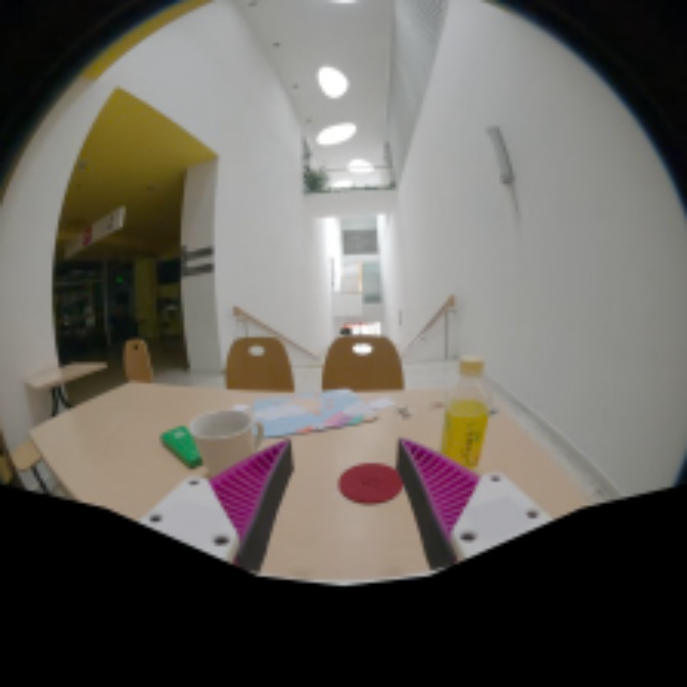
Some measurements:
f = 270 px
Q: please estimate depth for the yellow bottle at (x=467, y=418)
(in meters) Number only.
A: 0.288
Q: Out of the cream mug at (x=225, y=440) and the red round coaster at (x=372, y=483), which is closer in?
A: cream mug
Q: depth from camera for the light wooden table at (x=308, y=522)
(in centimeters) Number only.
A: 26.1
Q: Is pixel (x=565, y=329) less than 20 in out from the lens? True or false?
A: False
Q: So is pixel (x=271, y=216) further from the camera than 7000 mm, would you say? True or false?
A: False
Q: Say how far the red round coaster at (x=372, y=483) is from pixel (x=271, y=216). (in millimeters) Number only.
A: 5085
